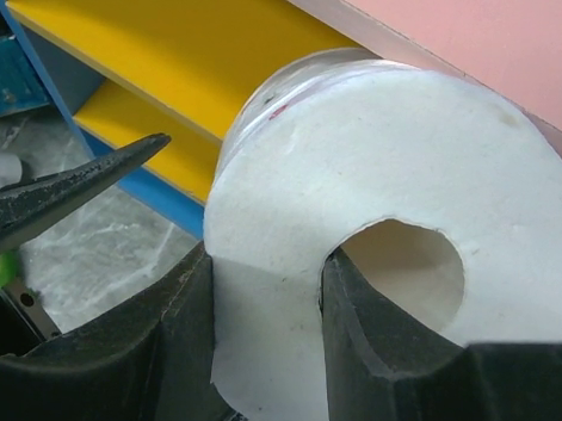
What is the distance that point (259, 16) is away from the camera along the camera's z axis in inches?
11.02

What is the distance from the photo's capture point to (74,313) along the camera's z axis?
48.9cm

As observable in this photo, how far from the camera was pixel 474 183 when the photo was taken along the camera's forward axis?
0.123m

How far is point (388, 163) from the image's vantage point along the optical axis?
12.0 cm

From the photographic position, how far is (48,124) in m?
0.537

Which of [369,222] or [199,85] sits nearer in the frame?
[369,222]

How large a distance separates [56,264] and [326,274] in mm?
440

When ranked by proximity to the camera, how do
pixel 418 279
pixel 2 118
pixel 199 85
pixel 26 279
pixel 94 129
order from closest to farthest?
pixel 418 279, pixel 199 85, pixel 94 129, pixel 26 279, pixel 2 118

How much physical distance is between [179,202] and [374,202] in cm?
41.3

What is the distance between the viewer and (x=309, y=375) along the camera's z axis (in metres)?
0.142

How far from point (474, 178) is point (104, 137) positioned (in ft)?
1.074

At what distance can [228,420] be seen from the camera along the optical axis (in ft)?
0.588

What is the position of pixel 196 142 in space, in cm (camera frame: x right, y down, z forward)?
(-6.5, -5.3, 39.8)

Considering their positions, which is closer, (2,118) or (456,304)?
(456,304)

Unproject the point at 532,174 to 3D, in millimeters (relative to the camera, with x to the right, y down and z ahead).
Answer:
(61, -9, 123)

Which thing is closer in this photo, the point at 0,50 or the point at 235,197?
the point at 235,197

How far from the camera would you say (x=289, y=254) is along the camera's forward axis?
12.8 centimetres

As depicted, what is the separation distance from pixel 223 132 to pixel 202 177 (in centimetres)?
13.6

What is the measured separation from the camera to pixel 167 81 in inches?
10.35

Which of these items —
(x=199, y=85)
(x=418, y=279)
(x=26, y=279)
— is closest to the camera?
(x=418, y=279)

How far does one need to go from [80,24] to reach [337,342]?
0.773 feet

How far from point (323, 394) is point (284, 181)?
6.3cm

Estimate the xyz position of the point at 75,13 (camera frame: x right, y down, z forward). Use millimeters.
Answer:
(-108, -103, 268)
